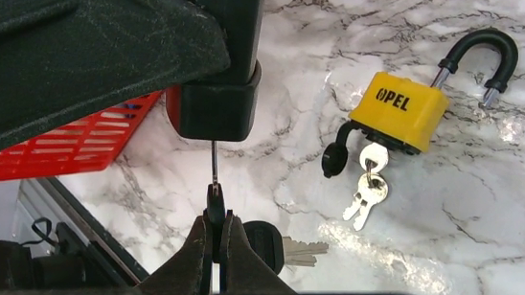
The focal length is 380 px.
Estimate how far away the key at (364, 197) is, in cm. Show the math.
Physical size ~ 3.7 cm
Edge pixels: (348, 219), (381, 177)
Apparent size = sqrt((381 - 348)**2 + (219 - 177)**2) = 53 px
Distance = focal length * physical size / apparent size = 380 * 3.7 / 53 = 26.5 cm
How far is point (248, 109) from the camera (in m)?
0.104
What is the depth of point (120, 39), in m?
0.087
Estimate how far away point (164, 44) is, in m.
0.088
